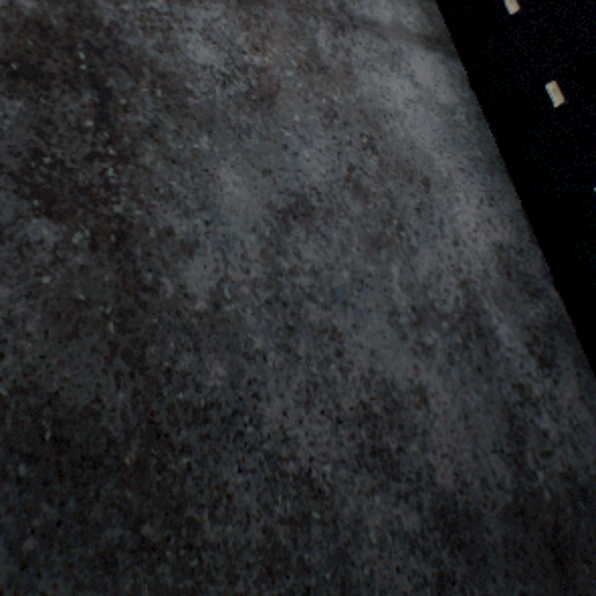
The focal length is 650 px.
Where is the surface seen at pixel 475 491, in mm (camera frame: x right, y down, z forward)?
(415, 441, 1747)

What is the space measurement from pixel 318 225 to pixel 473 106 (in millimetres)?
1072

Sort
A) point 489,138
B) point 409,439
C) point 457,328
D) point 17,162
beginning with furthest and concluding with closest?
point 489,138
point 457,328
point 409,439
point 17,162

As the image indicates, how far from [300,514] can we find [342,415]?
0.79 ft

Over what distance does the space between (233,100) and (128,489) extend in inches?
38.5

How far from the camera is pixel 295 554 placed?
4.54 ft

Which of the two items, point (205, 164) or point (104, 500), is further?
point (205, 164)

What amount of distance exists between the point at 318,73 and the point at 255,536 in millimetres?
1272

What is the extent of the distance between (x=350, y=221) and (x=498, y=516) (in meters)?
0.79

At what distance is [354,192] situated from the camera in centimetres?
184

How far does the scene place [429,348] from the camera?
5.95 feet

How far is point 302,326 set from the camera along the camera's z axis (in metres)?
1.57

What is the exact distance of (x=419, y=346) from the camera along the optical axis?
70.6 inches

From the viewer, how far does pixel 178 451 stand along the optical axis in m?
1.29

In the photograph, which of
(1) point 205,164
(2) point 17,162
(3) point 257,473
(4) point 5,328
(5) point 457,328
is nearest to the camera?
(4) point 5,328

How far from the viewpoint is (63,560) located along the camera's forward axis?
1111mm

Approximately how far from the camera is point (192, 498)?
128 cm

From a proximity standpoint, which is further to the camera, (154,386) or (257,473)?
(257,473)

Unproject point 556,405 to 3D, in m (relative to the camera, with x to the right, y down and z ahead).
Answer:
(0.73, 0.28, 2.07)

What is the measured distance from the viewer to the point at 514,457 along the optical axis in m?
1.88

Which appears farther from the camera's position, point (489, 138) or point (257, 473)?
point (489, 138)

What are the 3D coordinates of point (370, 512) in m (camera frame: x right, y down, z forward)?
(0.14, 0.43, 1.53)

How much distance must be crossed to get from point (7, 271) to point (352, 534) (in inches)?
34.7
